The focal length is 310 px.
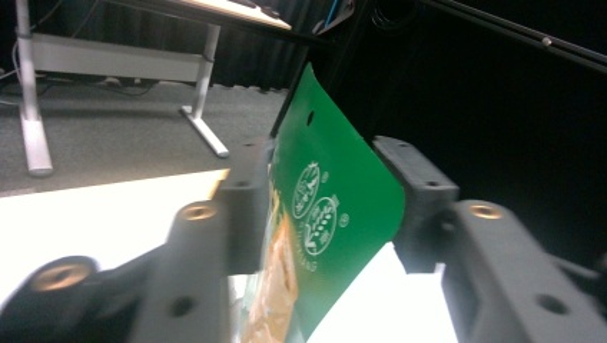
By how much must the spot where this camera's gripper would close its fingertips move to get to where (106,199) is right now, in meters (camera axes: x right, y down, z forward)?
(-0.239, 0.037, 0.259)

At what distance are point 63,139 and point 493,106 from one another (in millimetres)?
1776

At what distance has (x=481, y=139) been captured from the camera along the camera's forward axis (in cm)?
107.2

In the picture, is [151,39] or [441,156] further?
[151,39]

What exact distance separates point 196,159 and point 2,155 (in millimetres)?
757

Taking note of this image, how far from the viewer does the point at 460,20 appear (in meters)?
1.10

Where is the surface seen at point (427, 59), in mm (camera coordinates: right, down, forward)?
(480, -438, 1201)

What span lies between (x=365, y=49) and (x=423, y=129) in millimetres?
464

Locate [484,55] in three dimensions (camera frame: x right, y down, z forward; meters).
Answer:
(0.618, -0.400, 1.054)

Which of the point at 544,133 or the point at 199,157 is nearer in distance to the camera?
the point at 544,133

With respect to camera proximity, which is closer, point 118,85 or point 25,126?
point 25,126

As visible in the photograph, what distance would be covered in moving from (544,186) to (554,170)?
0.178 ft

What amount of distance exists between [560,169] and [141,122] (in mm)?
1887

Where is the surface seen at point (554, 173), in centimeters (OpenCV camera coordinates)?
(75.9, 0.5, 93.2)

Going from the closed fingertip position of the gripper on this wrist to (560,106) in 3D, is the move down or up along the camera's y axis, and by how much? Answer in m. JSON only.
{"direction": "up", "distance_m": 0.190}

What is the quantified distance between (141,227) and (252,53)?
2365 millimetres

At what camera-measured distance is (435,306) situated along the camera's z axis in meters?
0.40

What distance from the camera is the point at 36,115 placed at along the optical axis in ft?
4.48

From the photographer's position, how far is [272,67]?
2.67 metres

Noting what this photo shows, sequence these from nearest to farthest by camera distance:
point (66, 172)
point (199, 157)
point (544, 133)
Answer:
point (544, 133) < point (66, 172) < point (199, 157)

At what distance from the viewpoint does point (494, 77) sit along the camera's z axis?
3.398 feet

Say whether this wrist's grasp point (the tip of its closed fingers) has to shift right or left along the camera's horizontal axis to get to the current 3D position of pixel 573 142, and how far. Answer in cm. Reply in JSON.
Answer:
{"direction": "right", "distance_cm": 78.2}

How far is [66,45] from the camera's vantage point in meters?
1.33

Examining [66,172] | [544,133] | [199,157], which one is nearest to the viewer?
[544,133]

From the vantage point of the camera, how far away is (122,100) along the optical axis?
72.67 inches

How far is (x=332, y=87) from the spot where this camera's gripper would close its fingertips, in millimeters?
1403

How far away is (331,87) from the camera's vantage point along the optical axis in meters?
1.45
